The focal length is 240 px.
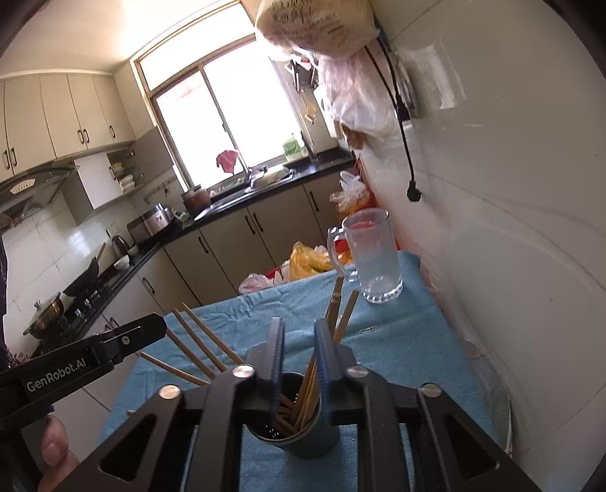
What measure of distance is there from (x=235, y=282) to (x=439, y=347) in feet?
5.10

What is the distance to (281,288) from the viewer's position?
1.831ft

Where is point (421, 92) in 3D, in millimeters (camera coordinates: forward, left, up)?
(332, -216, 283)

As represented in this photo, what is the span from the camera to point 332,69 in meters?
0.47

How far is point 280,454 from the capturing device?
0.715ft

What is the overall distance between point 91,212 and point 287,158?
1.55 m

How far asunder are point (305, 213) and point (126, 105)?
2.01 meters

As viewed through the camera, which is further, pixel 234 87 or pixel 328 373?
pixel 234 87

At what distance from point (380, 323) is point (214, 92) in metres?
2.10

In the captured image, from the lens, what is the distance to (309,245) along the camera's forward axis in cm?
153.8

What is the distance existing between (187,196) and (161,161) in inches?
19.45

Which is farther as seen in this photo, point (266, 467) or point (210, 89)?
point (210, 89)

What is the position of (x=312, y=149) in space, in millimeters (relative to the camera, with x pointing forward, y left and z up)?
(1727, -76, 731)

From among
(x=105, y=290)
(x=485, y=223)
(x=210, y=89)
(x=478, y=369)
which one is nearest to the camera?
(x=485, y=223)

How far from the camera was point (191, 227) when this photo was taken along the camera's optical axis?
4.902ft

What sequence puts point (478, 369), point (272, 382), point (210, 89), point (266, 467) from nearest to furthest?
1. point (272, 382)
2. point (266, 467)
3. point (478, 369)
4. point (210, 89)

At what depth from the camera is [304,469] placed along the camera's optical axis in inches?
7.55

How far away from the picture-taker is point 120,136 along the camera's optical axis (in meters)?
1.46

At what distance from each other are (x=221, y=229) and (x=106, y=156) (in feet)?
4.06

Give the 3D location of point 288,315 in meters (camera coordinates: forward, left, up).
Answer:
(0.468, 0.028, -0.140)

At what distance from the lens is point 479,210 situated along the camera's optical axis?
0.31 meters

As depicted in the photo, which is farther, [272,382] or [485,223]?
[485,223]

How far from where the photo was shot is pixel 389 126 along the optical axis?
476 millimetres
